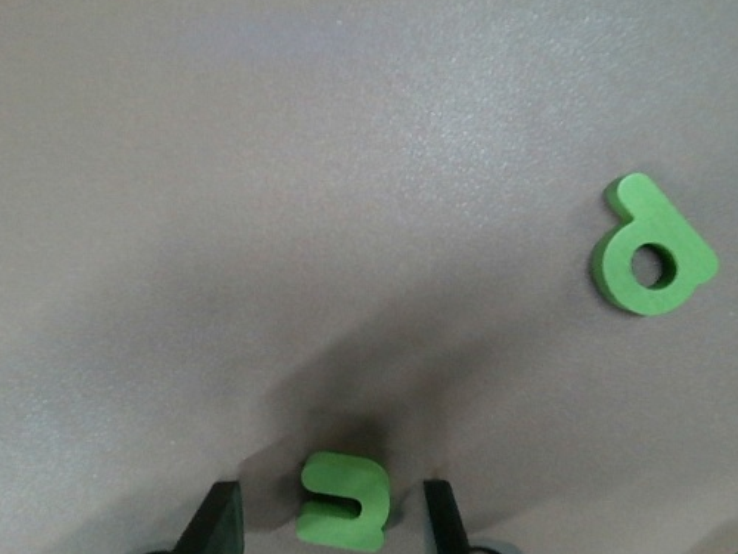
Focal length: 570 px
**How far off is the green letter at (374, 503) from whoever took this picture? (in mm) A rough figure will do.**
147 millimeters.

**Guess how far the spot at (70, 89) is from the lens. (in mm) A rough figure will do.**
148 millimeters.

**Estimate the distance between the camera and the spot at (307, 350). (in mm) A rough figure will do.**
151 millimeters.

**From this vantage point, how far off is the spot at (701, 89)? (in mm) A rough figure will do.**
139 millimeters.

